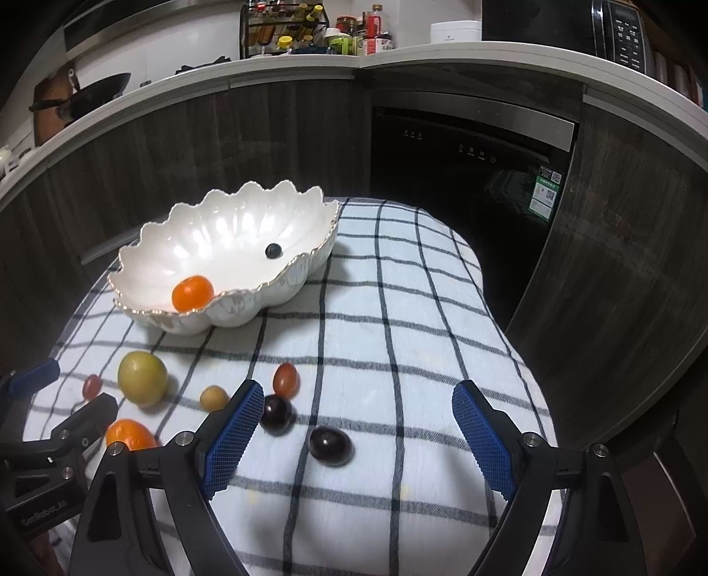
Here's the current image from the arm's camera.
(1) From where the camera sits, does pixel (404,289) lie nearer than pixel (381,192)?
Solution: Yes.
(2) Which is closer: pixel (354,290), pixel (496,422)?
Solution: pixel (496,422)
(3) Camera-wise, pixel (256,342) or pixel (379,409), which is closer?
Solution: pixel (379,409)
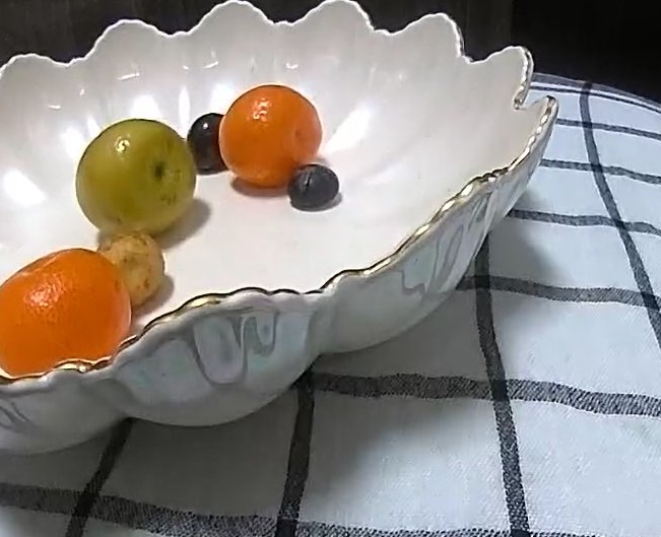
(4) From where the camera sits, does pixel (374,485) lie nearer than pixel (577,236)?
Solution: Yes.
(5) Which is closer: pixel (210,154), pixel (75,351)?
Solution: pixel (75,351)
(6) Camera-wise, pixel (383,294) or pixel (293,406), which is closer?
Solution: pixel (383,294)
